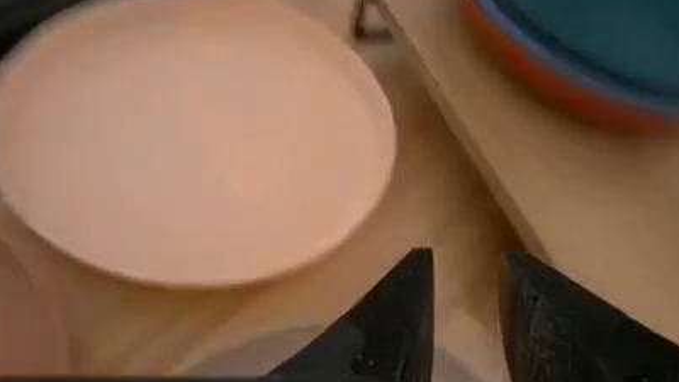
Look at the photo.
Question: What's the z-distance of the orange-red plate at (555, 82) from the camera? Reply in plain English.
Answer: It's 0.276 m away.

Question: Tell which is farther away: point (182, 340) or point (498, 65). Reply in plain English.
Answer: Point (498, 65), it's more distant.

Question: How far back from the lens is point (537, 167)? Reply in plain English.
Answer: Around 0.280 m.

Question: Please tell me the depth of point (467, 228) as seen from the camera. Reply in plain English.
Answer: Estimated at 0.306 m.

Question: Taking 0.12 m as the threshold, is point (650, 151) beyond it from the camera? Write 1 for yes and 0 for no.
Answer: 1

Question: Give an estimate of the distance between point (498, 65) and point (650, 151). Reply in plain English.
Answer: I get 0.106 m.

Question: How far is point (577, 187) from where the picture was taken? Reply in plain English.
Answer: It's 0.277 m away.

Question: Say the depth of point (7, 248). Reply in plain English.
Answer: Roughly 0.253 m.

